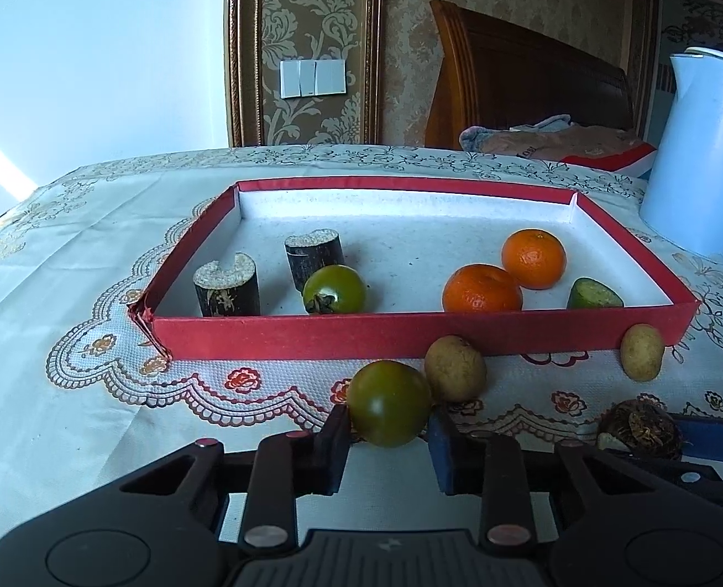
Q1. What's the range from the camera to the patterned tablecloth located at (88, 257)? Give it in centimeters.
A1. approximately 30.3 cm

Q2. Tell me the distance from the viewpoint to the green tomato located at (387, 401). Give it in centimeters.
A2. approximately 14.2 cm

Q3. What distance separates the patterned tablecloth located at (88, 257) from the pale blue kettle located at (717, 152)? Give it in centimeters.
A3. approximately 61.1 cm

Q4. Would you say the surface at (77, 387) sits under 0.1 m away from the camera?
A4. no

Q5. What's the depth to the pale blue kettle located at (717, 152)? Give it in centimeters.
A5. approximately 28.8 cm

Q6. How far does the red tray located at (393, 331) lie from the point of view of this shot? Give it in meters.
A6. approximately 0.186 m

